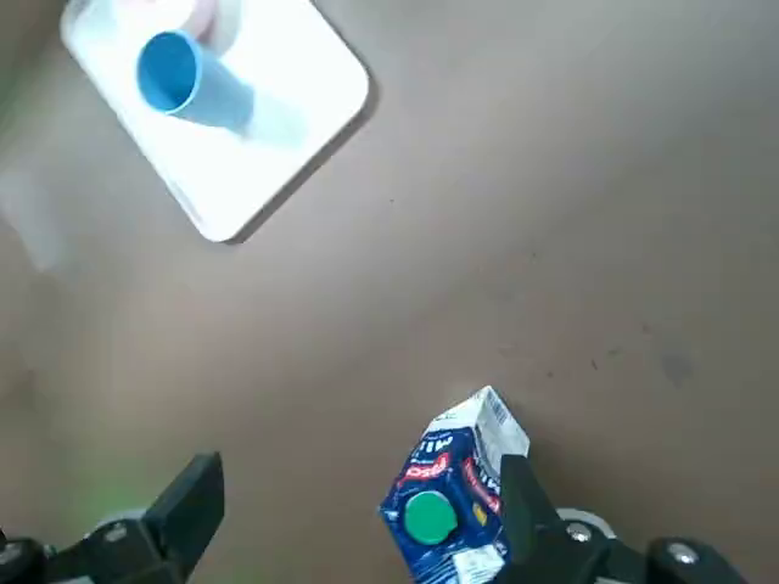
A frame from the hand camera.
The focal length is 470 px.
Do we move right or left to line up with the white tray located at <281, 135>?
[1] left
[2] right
1
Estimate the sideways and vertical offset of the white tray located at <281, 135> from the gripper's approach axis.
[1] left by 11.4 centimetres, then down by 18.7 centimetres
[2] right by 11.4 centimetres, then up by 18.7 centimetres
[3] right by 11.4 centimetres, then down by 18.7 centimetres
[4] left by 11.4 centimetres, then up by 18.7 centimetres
4
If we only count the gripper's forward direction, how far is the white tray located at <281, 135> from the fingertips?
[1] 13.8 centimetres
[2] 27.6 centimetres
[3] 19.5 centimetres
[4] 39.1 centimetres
4
